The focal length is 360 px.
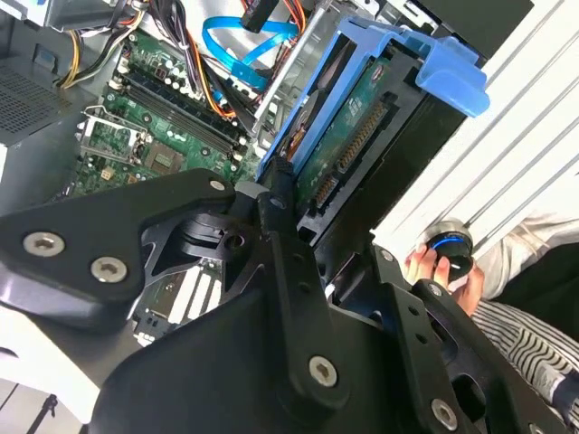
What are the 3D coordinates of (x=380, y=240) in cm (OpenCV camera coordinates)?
(13.2, 3.5, 51.1)

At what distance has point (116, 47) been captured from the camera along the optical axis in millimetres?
376

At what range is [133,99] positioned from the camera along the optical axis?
39.3 centimetres

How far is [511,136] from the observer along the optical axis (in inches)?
16.74

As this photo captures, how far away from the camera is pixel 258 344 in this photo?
7.1 centimetres

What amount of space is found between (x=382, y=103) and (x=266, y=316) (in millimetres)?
72

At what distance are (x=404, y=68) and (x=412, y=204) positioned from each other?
15.66 inches

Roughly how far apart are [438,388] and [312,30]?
9.20 inches

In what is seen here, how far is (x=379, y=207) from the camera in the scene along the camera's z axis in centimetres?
12.2

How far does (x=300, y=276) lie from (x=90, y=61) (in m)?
0.414

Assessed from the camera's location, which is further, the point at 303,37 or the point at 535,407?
the point at 303,37

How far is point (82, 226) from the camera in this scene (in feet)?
0.235

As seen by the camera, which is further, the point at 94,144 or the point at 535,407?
the point at 94,144

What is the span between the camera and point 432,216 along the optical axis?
0.489 m

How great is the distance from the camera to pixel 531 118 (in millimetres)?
414

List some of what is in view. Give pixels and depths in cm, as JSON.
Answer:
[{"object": "striped sleeve", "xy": [516, 334], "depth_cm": 56.2}, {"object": "disk", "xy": [353, 136], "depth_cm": 11.5}]

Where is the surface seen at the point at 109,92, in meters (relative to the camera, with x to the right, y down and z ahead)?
(-0.199, -0.137, 0.396)

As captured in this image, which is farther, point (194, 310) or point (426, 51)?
point (194, 310)
